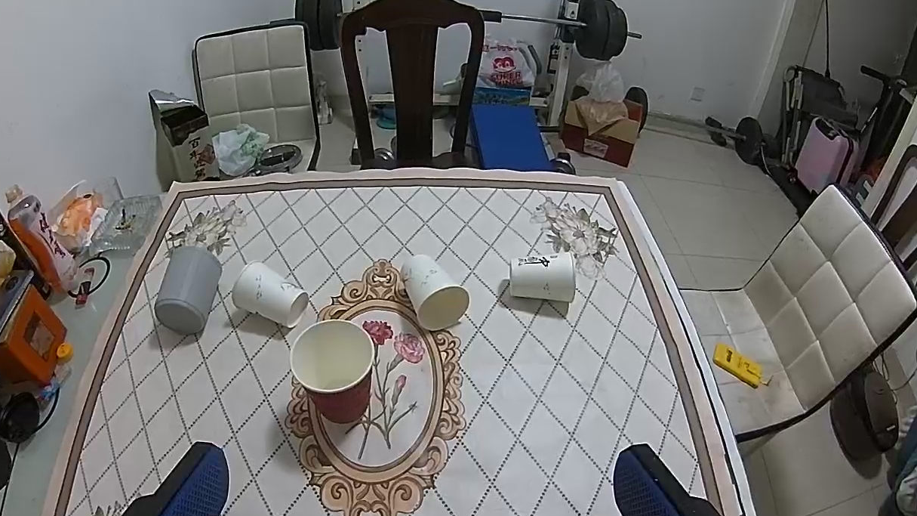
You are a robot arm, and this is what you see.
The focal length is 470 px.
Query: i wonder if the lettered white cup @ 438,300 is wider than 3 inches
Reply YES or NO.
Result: NO
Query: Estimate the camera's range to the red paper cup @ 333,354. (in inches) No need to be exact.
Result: Looks like 19 inches.
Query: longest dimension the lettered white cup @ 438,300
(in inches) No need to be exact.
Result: About 4 inches.
